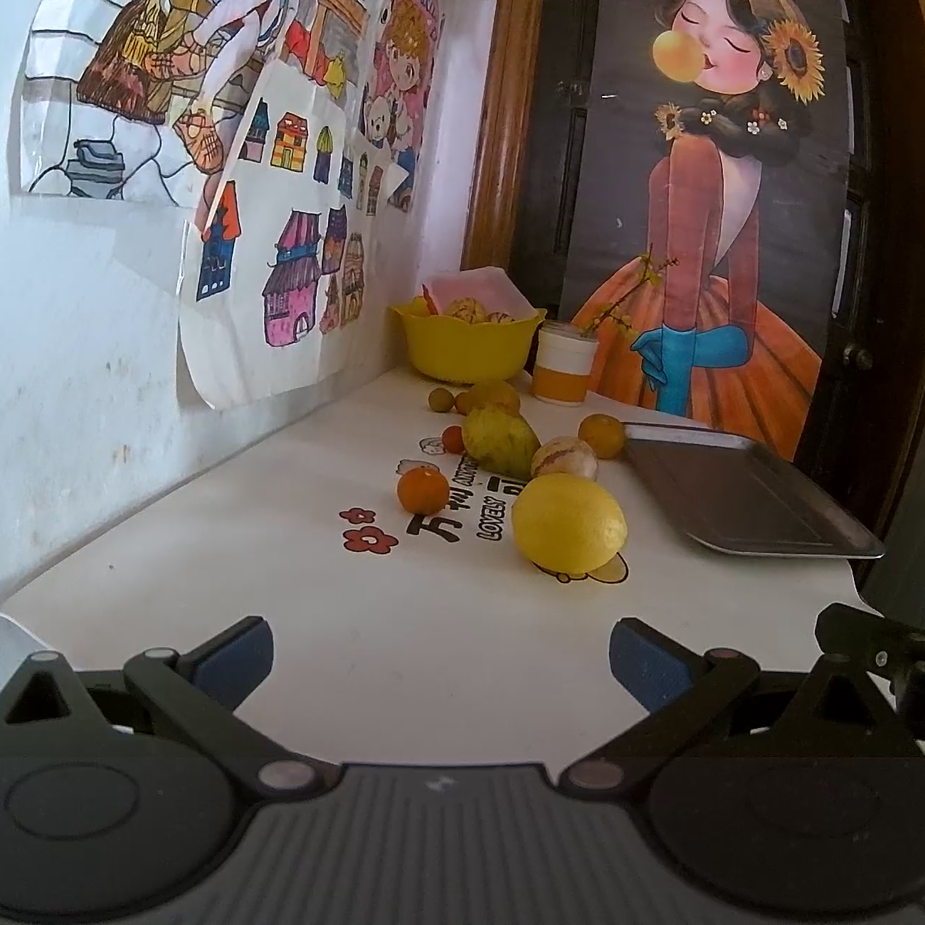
Which way must the metal tray seen at (x=723, y=489) move to be centred horizontally in the photo, right or left?
[A] left
[B] right

[A]

Horizontal position check: is the metal tray seen at (x=723, y=489) right or left of the small orange seen at (x=423, y=489) in the image?
[A] left
[B] right

[B]

Would the gripper, opening to 1.6 cm, be wide enough for the small orange seen at (x=423, y=489)?
[A] No
[B] Yes

[A]

